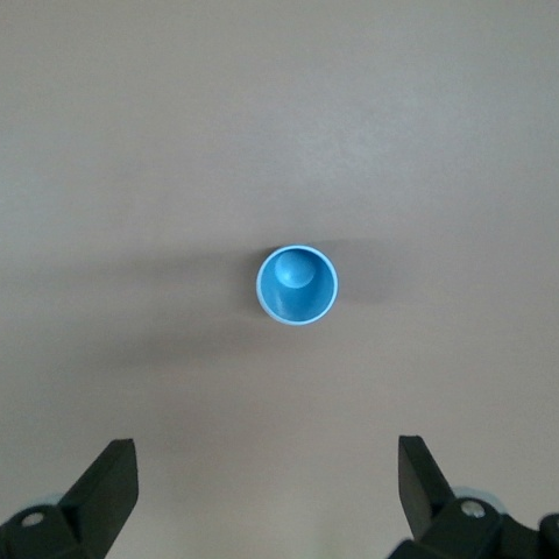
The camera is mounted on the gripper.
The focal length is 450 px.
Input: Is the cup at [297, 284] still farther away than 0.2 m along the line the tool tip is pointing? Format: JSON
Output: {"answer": true}
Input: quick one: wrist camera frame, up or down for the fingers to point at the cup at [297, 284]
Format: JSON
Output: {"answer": "up"}
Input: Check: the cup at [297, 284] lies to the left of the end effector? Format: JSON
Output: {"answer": false}
